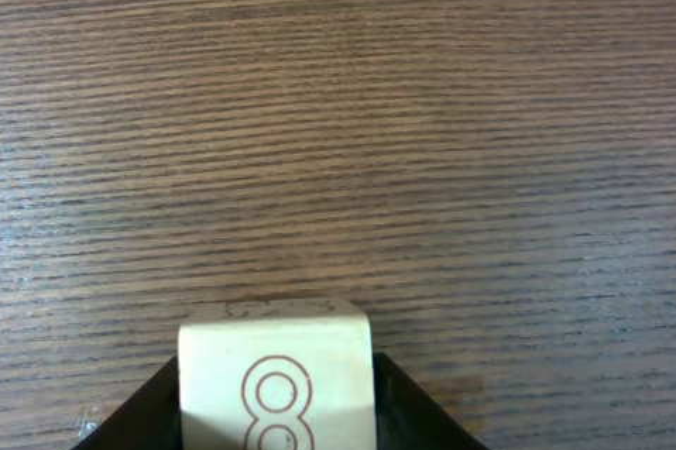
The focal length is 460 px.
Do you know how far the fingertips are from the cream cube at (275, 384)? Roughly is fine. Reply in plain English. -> That's about 24 mm.
